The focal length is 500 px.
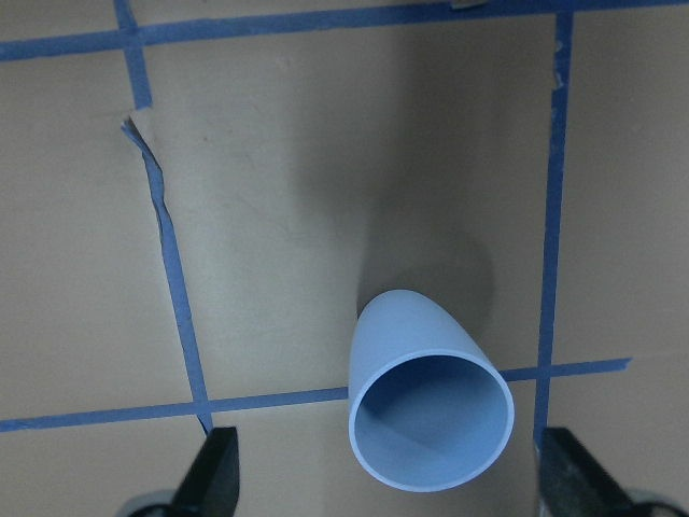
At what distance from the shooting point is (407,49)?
0.275m

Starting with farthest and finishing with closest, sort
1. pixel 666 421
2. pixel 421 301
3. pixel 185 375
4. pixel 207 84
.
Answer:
pixel 666 421, pixel 185 375, pixel 421 301, pixel 207 84

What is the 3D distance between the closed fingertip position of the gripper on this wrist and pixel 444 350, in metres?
0.071

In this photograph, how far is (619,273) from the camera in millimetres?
331

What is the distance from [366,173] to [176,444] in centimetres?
23.1

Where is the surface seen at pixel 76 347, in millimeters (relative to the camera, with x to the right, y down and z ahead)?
(-176, 58, 320)

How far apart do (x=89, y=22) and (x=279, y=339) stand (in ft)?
0.691

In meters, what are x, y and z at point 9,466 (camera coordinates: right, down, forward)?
(-0.239, 0.147, 0.347)

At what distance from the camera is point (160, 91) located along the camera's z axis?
0.893 feet

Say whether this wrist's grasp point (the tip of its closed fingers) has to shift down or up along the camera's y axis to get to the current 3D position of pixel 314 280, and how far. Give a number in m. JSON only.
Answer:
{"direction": "up", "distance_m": 0.044}

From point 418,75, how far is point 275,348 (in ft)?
0.630

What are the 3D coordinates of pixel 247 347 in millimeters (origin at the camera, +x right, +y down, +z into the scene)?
(-68, 59, 330)

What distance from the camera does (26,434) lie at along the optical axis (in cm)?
34.0

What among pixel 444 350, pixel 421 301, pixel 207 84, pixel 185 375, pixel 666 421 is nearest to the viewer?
pixel 444 350

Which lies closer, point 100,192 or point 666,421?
point 100,192

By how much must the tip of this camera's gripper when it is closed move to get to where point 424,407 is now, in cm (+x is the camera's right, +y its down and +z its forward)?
(3.0, 2.4, 11.4)

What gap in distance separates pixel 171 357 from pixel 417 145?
0.208 metres

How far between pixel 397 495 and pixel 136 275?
0.824ft

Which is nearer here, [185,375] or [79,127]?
[79,127]

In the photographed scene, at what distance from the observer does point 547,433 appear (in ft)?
0.463

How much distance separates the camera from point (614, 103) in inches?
11.53

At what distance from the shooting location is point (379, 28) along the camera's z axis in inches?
10.63

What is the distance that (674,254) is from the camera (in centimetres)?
32.9

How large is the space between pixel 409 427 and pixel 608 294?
172mm

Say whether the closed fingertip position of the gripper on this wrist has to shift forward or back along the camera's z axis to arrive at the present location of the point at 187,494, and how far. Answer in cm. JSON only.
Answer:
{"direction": "back", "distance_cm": 4.9}

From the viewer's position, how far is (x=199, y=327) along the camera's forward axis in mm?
323

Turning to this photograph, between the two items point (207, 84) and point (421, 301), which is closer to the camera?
point (207, 84)
